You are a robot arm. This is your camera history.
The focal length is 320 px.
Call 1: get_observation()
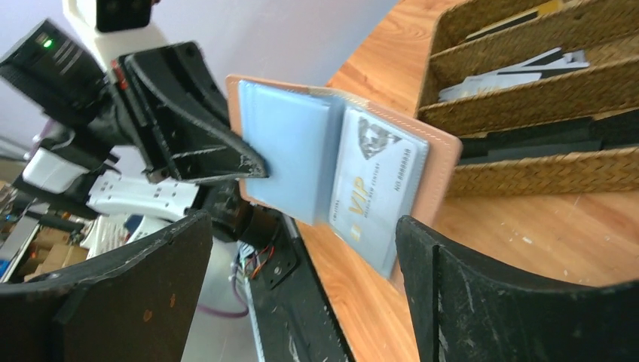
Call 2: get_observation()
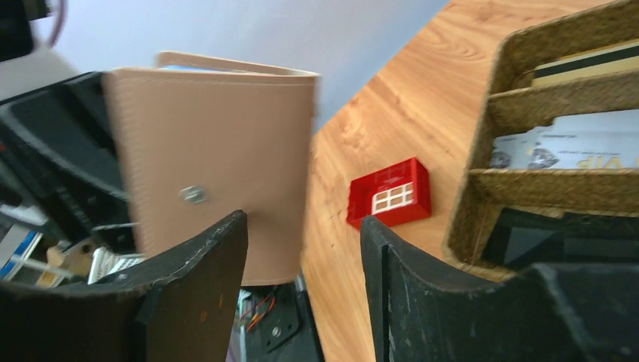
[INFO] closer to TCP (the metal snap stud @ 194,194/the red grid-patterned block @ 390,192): metal snap stud
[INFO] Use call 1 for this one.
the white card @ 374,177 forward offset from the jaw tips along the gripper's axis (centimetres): 3.4
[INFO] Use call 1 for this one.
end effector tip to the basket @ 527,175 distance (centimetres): 22.7
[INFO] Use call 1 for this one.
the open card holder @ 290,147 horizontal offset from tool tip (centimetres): left by 1.1
